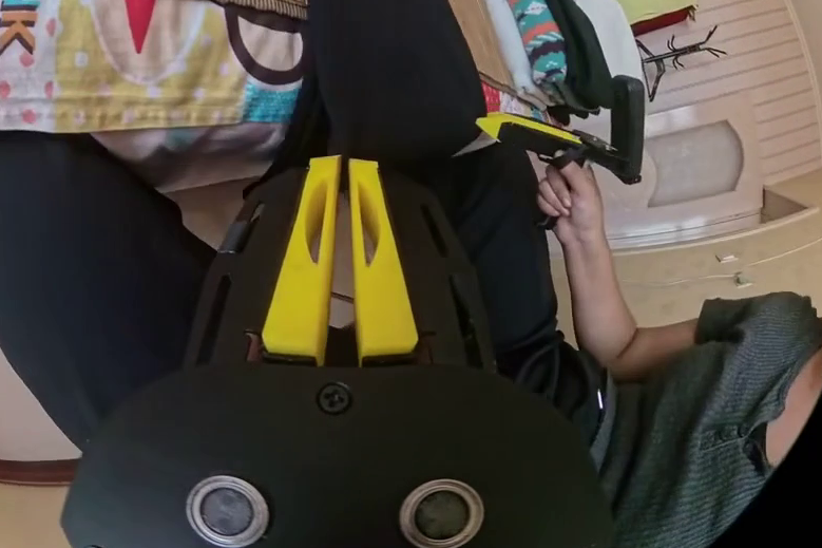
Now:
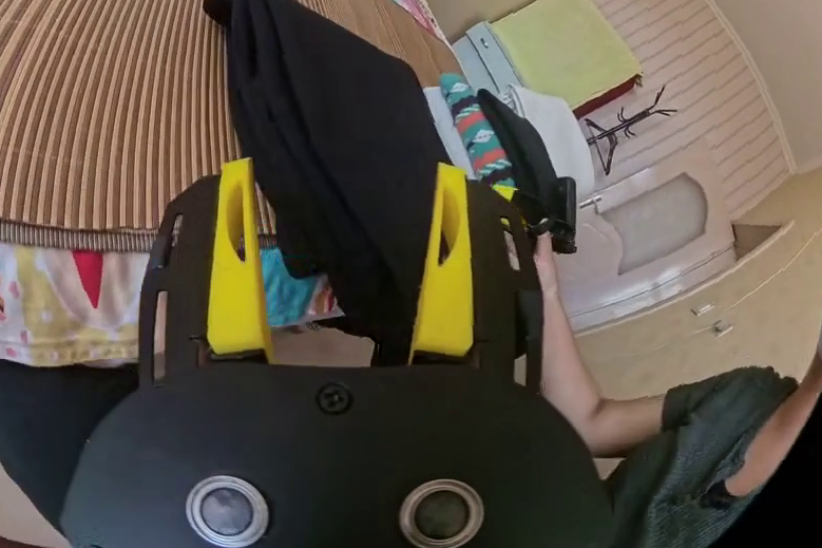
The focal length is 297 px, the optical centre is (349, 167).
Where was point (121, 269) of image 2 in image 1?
[174, 14]
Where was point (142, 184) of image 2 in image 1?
out of view
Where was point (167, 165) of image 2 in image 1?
out of view
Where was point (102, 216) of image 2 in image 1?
out of view
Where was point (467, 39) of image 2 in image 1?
out of view
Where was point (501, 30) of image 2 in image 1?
out of view
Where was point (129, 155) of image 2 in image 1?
out of view
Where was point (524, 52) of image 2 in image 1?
out of view
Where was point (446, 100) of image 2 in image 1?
out of view
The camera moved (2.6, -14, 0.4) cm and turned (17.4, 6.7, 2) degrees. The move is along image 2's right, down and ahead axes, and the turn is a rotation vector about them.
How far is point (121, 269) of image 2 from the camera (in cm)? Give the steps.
Same point in image 1: (174, 14)
Lens distortion: too large to triangulate
Estimated depth ~ 19.6 cm
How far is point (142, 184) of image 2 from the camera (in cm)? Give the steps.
Same point in image 1: out of view, so can't triangulate
Estimated depth ~ 23.0 cm
